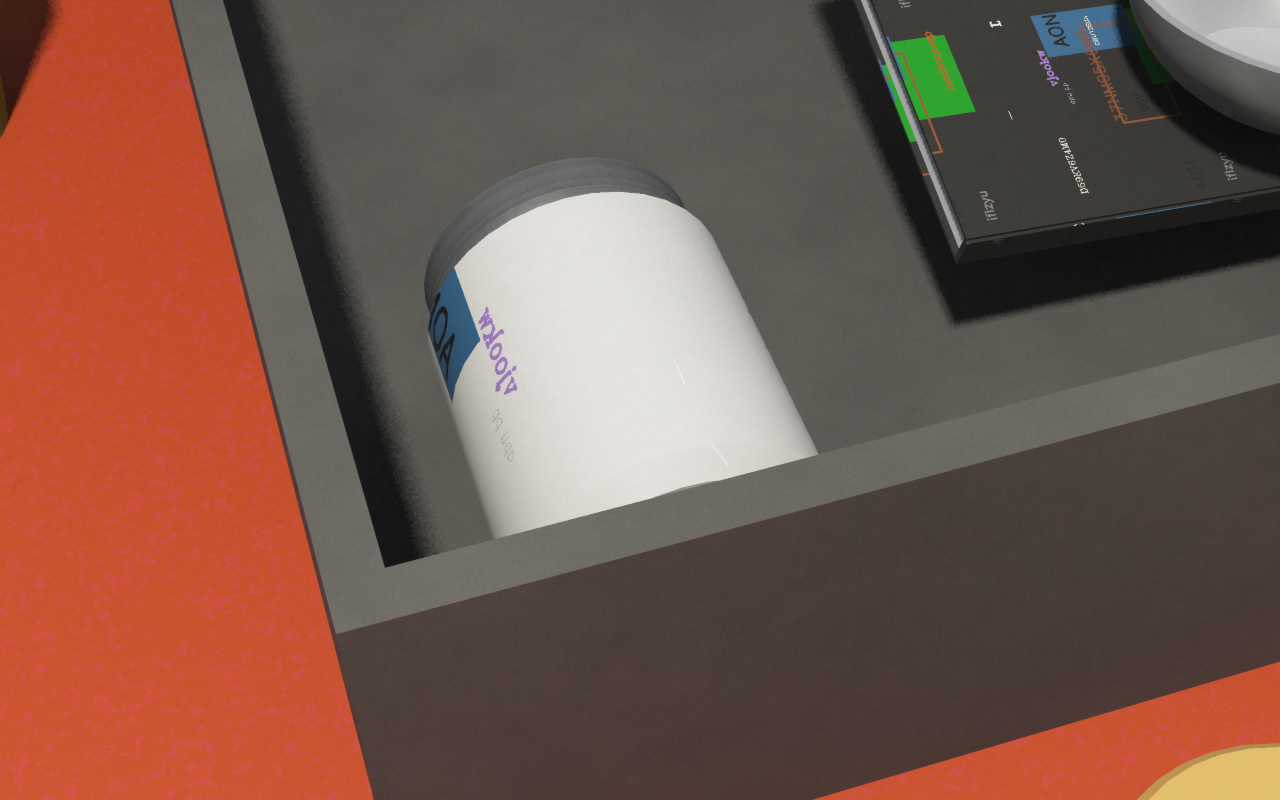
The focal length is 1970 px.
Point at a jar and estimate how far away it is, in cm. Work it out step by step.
Location: (597, 347)
Edge pixels: (442, 388), (738, 290)
Size in the image = √((738 − 442)² + (388 − 290)²) = 312 px
Actual size ≈ 8.0 cm
Distance from the camera = focal length × actual size / size in the image = 1970 × 8.0 / 312 = 50.5 cm
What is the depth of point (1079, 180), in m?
0.54
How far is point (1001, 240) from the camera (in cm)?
52.5
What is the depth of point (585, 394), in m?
0.46
